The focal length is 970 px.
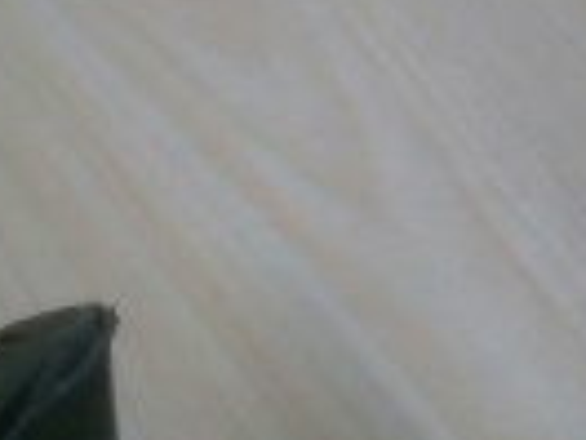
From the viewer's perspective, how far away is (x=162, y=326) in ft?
0.437

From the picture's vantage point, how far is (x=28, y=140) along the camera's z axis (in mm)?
151

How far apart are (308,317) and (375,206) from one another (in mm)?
19

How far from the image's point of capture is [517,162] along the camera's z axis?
0.135m

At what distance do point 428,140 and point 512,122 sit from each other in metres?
0.012

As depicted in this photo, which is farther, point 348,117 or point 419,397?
point 348,117

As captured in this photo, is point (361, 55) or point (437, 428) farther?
point (361, 55)

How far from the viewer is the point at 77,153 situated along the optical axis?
0.487 ft

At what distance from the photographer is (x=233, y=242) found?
0.137 m

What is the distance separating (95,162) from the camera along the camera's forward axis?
14.7 centimetres

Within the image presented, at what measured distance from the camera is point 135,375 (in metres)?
0.131

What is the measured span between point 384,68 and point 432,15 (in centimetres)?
1.2

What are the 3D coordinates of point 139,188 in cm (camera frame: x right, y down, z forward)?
(-2.2, -0.4, 14.4)

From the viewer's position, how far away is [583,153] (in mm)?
134

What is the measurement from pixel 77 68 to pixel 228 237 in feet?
0.131

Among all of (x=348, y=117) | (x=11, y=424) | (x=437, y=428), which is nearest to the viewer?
(x=11, y=424)

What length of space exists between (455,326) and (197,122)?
5.0 cm

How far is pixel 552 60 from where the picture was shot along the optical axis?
0.464 ft

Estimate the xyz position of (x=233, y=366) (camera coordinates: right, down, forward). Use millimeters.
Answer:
(-8, 20, 129)

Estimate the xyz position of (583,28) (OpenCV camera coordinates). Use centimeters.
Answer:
(4.4, -2.8, 14.3)

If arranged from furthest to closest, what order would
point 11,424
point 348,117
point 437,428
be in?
point 348,117, point 437,428, point 11,424

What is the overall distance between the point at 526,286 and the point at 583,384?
1.5 cm
